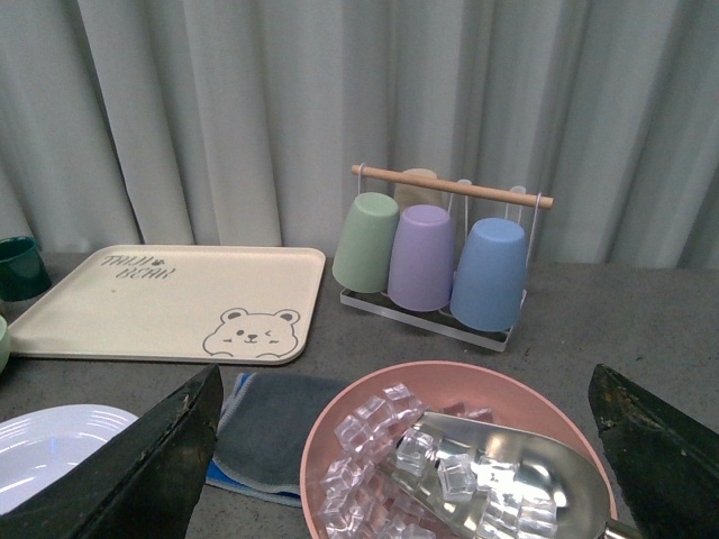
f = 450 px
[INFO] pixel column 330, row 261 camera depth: 737 millimetres
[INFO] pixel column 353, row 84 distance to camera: 598 millimetres
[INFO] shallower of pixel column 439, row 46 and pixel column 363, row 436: Pixel column 363, row 436
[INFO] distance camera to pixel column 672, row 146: 645 millimetres
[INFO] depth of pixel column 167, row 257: 740 millimetres
